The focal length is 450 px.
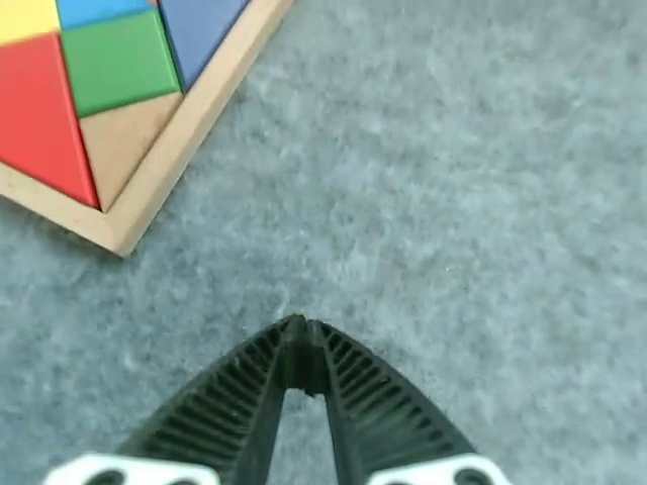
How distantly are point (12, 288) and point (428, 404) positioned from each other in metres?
0.132

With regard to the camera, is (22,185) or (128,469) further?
(22,185)

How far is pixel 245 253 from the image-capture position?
149 millimetres

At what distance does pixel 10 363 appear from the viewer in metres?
0.138

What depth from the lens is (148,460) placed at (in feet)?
0.248

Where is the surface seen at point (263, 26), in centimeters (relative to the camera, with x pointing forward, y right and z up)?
(16.7, -2.6, 7.9)

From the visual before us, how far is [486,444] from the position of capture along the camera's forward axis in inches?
5.41

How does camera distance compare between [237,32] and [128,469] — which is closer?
[128,469]

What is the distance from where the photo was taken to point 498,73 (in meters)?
0.171

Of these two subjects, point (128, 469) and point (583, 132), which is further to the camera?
point (583, 132)

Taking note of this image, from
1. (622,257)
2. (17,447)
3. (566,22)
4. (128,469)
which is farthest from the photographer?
(566,22)

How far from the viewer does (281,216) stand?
0.503 feet

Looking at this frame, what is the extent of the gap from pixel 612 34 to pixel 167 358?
0.660 ft

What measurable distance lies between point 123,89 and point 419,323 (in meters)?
0.125

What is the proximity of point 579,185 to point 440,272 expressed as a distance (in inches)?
2.36

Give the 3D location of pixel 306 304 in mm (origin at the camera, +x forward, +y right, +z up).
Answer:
(146, -9, -20)

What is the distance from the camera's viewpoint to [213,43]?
0.166m

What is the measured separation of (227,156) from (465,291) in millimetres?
93

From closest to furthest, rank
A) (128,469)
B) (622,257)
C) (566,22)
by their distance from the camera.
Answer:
1. (128,469)
2. (622,257)
3. (566,22)

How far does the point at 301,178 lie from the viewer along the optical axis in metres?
0.157

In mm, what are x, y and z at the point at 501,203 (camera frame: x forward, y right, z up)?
(157, 57, 14)

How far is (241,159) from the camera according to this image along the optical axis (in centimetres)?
15.8

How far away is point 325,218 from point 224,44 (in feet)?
0.235
